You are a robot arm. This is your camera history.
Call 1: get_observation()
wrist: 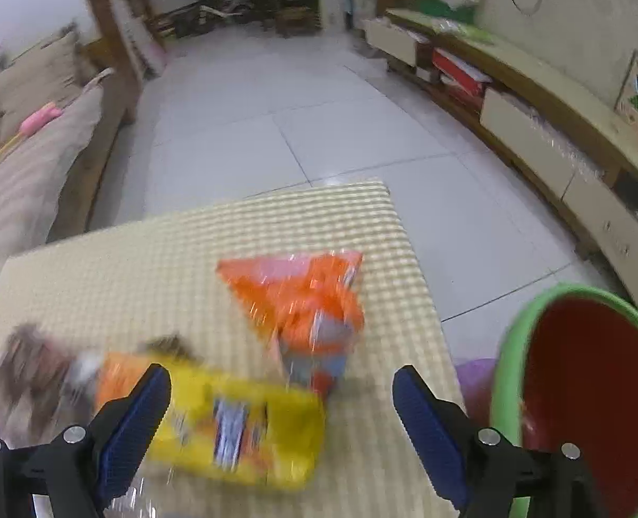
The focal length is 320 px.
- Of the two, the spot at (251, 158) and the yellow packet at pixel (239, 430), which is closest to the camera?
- the yellow packet at pixel (239, 430)
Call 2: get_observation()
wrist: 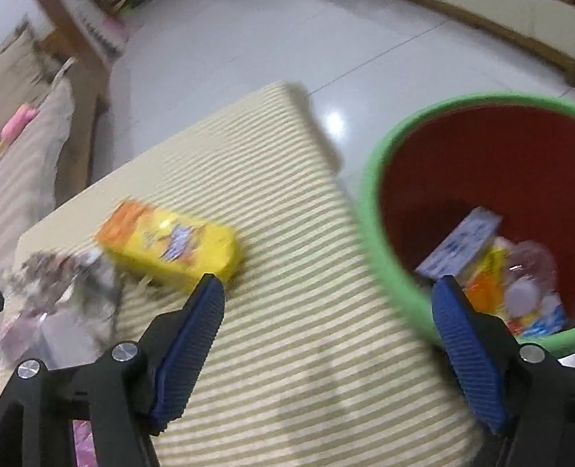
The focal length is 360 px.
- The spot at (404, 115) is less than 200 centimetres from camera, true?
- yep
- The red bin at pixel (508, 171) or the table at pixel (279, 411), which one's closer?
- the table
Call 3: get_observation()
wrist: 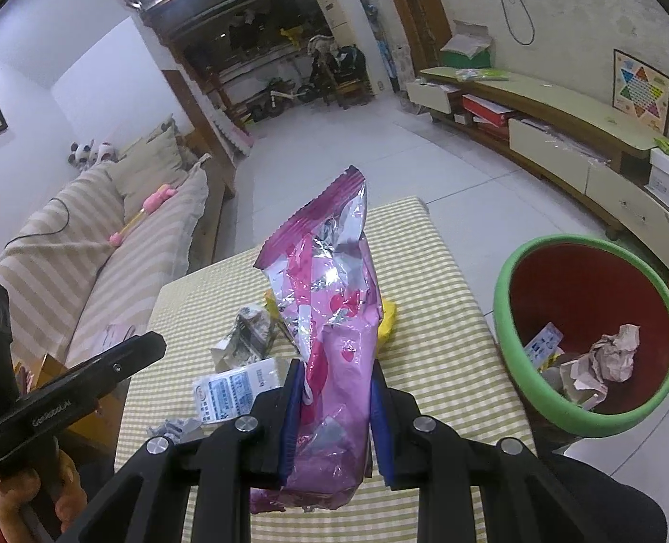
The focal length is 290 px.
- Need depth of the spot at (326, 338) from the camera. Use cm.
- 11.1 centimetres
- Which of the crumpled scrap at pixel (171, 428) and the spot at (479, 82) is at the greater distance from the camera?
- the spot at (479, 82)
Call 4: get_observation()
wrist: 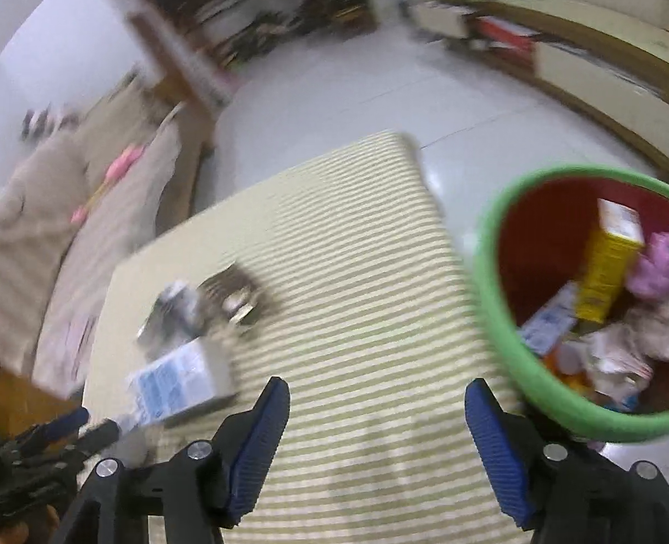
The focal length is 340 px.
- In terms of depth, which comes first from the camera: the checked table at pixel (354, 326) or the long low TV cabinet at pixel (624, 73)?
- the checked table
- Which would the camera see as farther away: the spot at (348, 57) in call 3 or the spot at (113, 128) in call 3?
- the spot at (348, 57) in call 3
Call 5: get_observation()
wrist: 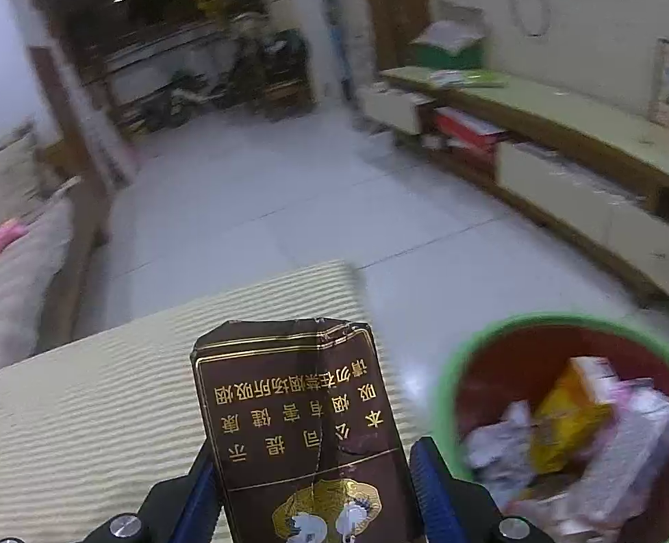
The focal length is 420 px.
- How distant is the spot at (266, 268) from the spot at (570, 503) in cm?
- 121.7 centimetres
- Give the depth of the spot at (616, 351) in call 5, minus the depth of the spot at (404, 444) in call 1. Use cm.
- 14.2 centimetres
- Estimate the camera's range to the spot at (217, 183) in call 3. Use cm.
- 168.0 centimetres
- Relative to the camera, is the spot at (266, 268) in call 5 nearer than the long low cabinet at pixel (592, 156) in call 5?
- nope
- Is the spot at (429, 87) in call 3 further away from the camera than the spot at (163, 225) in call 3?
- yep
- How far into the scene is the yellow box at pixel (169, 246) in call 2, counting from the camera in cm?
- 30.0 centimetres
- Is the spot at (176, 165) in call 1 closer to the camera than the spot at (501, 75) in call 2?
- nope
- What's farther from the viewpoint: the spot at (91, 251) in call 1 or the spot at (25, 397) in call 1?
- the spot at (91, 251) in call 1
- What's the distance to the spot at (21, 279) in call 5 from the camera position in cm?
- 89.7 centimetres
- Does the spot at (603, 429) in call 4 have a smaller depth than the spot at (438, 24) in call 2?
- yep
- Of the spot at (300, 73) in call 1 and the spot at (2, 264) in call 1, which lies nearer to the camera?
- the spot at (2, 264) in call 1
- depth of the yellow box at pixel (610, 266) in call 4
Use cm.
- 25.0 centimetres
